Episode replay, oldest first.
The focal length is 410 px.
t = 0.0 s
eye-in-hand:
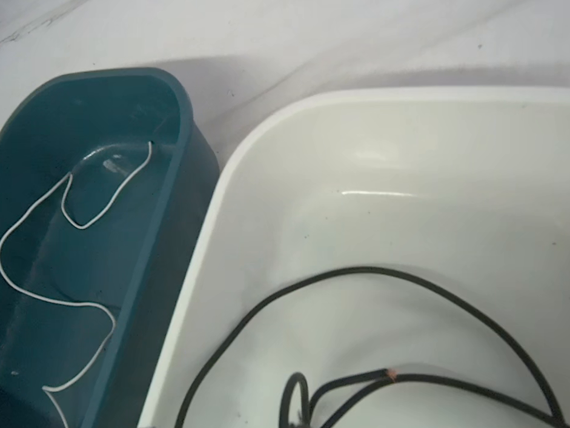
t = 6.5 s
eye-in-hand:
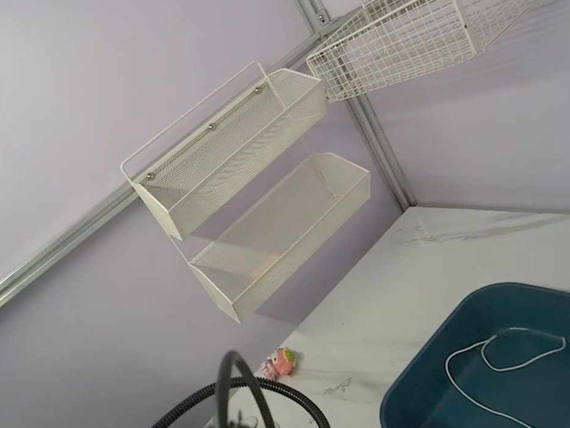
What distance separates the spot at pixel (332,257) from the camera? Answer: 35.5 inches.
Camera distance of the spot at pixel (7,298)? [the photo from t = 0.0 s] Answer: 10.4 inches.
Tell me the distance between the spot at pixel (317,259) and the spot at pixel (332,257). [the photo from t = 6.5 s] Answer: 1.4 inches.
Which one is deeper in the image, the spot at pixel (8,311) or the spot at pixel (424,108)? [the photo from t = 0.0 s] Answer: The spot at pixel (8,311).
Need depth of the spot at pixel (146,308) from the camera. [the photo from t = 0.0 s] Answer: 7.1 inches.
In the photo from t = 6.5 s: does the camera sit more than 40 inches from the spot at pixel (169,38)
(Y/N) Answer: N.
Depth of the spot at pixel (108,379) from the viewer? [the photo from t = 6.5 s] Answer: 26.3 inches.
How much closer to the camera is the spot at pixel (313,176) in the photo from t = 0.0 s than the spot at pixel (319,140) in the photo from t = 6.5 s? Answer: 26.0 inches.
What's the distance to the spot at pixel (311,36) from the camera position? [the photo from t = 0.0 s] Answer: 11.2 inches.
